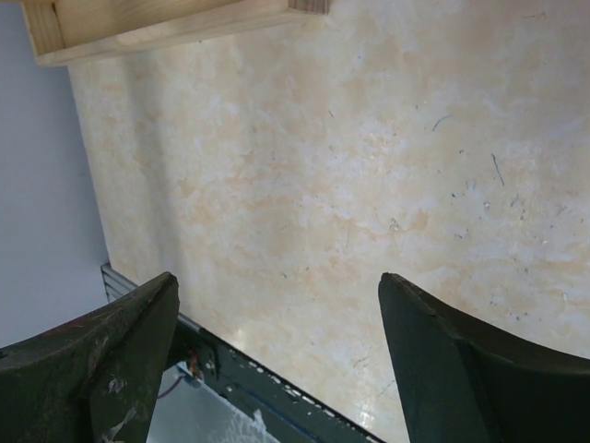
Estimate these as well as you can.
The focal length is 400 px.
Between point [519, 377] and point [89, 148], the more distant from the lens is point [89, 148].
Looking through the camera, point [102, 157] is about 72.2 centimetres away.
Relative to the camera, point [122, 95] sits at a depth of 61.0 centimetres.
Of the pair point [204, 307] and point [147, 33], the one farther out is point [204, 307].
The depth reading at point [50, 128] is 74.9 centimetres.
